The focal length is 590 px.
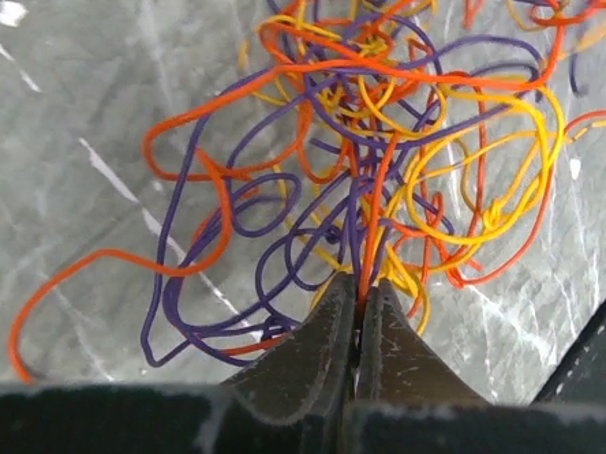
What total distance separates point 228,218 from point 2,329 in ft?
0.23

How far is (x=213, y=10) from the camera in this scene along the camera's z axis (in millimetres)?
198

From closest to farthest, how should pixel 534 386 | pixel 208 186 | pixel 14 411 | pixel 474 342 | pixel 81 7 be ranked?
pixel 14 411
pixel 81 7
pixel 208 186
pixel 474 342
pixel 534 386

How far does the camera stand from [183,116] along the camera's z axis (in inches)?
7.71

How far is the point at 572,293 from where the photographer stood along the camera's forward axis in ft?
0.94

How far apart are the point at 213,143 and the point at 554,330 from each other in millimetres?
194

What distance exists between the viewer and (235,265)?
0.21 m

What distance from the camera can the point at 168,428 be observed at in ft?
0.11

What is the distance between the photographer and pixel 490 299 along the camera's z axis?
0.26 m

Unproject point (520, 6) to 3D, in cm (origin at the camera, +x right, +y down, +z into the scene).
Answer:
(10.0, -10.2, 25.8)

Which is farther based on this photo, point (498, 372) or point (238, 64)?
point (498, 372)

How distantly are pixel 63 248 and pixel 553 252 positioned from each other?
0.22m

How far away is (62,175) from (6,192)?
0.049 feet

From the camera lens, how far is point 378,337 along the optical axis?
0.10 m

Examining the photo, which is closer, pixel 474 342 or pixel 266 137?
pixel 266 137

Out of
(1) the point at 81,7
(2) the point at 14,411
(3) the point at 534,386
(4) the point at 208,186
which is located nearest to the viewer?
(2) the point at 14,411

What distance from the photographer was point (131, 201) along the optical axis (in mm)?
191

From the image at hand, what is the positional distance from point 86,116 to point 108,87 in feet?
0.04

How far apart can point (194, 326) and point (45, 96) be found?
0.271 ft

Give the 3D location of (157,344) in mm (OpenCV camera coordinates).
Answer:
(-45, 37, 197)

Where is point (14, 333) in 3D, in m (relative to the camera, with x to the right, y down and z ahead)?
(-0.080, 0.030, 0.180)

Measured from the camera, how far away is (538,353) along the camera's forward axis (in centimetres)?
27.9

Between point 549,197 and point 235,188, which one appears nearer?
point 235,188
